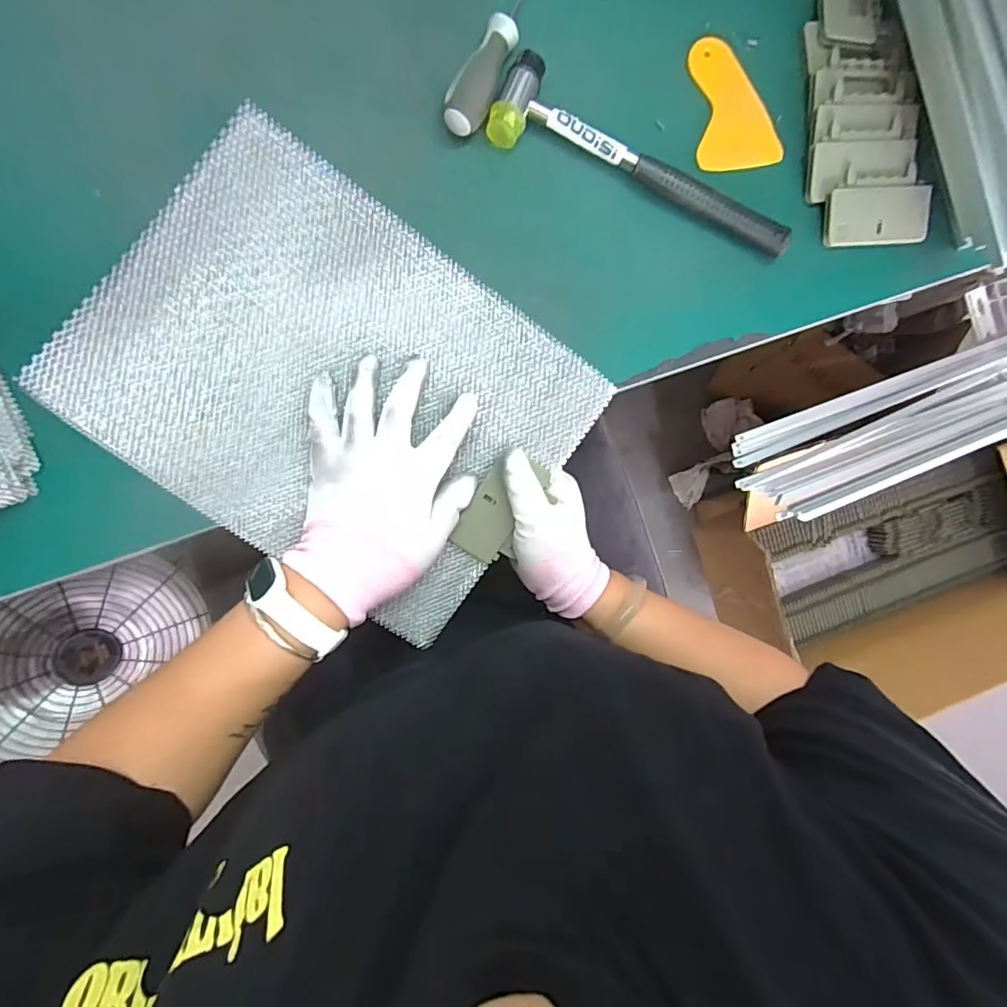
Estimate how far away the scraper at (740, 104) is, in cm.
40.9
